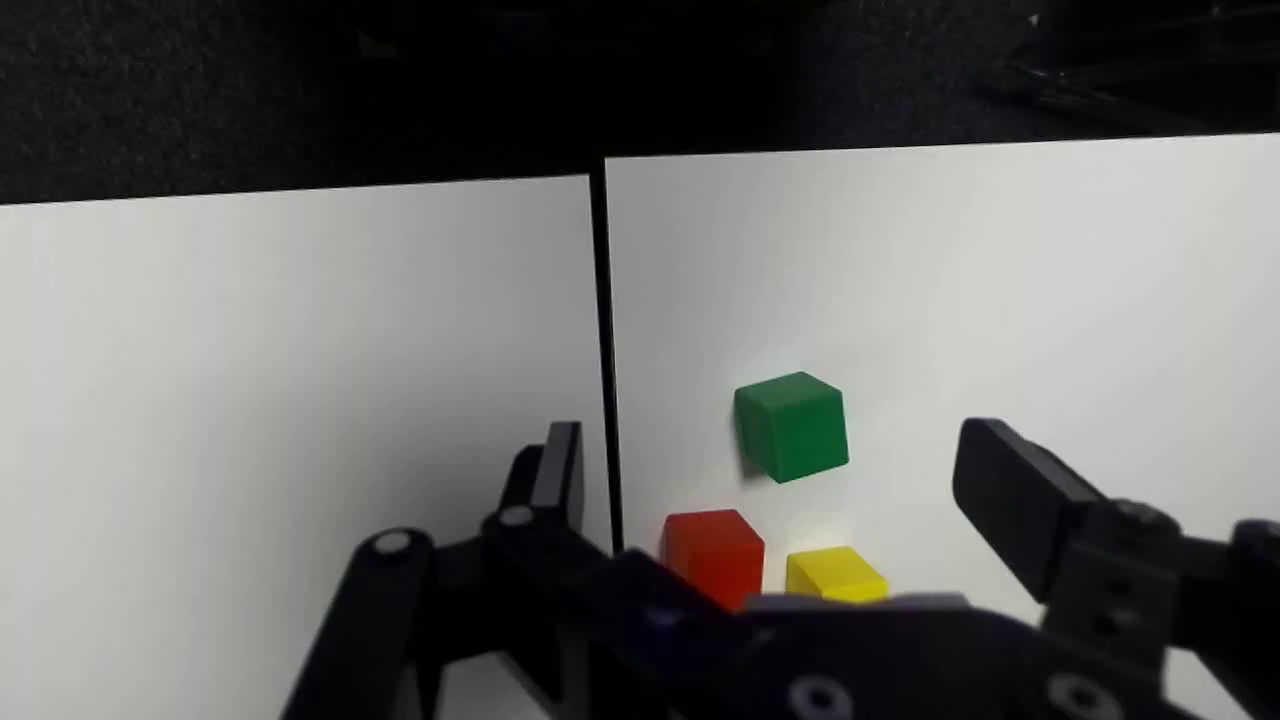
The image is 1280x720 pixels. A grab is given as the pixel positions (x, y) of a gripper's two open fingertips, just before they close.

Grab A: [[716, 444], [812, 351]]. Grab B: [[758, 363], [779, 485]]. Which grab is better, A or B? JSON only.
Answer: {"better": "B", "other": "slips"}

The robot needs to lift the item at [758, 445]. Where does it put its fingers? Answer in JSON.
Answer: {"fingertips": [[722, 430], [847, 409]]}

